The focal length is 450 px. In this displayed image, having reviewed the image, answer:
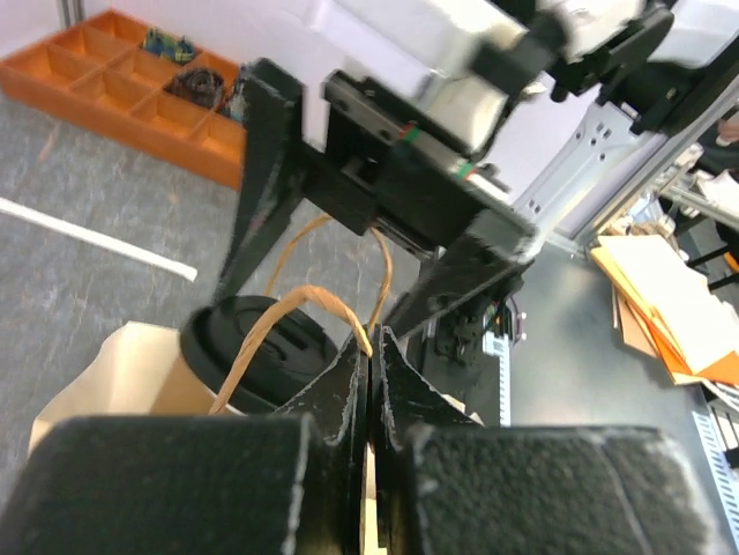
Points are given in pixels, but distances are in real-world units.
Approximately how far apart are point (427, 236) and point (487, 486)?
0.183 m

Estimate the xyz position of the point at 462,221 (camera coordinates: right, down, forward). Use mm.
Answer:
(34, -23, 181)

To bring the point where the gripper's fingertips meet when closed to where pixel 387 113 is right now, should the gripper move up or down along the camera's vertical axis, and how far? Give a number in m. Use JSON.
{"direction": "up", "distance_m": 0.080}

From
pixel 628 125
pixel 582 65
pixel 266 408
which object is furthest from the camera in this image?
pixel 628 125

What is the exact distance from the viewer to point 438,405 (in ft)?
0.279

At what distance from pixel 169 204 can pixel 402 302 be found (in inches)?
20.53

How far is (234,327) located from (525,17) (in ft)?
0.509

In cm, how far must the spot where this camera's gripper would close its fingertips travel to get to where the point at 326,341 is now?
10.1

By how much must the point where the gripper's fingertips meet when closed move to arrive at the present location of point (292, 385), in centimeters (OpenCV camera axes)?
(-3.4, 2.6, 4.2)

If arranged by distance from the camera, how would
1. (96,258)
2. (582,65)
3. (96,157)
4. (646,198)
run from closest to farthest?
(582,65), (96,258), (96,157), (646,198)

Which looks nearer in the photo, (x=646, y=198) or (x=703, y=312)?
(x=703, y=312)

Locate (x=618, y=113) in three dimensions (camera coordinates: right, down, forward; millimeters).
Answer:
(239, -163, 443)

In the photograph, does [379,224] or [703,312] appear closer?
[379,224]

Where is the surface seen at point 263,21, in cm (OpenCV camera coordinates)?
(-18.8, -43.1, 75.1)

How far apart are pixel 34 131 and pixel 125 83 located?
145mm

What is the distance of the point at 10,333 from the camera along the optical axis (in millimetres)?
443

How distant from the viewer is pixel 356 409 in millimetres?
83

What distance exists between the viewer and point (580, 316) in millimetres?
776

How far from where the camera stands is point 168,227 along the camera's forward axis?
1.934ft

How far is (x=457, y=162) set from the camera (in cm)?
16.0

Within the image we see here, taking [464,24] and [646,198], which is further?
[646,198]

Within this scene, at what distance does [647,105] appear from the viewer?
0.424 metres

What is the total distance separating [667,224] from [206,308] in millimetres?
1163

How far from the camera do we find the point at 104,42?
2.393 ft

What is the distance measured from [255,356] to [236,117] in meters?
0.601

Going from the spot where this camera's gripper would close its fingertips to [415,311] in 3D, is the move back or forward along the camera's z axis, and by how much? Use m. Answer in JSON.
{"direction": "forward", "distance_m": 0.044}

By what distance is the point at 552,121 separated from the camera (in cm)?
78.6
